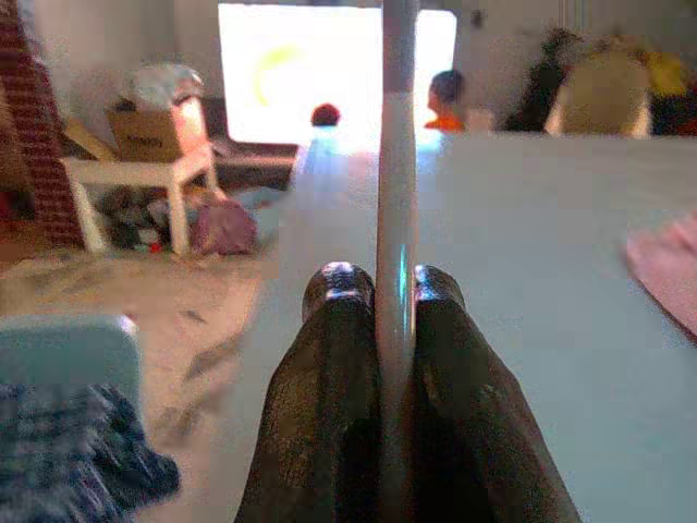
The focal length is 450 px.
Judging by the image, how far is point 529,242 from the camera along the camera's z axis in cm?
35.5

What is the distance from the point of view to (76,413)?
1.020 ft

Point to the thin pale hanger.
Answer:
(396, 163)

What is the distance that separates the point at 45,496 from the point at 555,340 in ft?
0.988

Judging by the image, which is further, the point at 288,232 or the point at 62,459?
the point at 288,232

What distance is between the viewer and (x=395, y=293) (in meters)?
0.072

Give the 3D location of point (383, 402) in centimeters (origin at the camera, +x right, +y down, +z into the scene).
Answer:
(0.5, 2.1, 6.6)

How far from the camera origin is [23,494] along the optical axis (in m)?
0.252

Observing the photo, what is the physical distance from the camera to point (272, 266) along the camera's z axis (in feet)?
1.007

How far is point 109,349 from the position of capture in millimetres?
416

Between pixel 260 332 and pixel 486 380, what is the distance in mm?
187

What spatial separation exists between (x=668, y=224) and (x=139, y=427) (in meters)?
0.507

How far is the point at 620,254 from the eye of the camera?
334mm

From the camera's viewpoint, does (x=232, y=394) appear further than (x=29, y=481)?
No

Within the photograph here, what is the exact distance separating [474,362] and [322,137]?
706 mm

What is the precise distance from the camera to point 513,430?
5.8 cm

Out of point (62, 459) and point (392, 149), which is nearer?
point (392, 149)

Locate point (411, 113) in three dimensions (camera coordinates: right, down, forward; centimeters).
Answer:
(1.1, -2.7, 8.2)
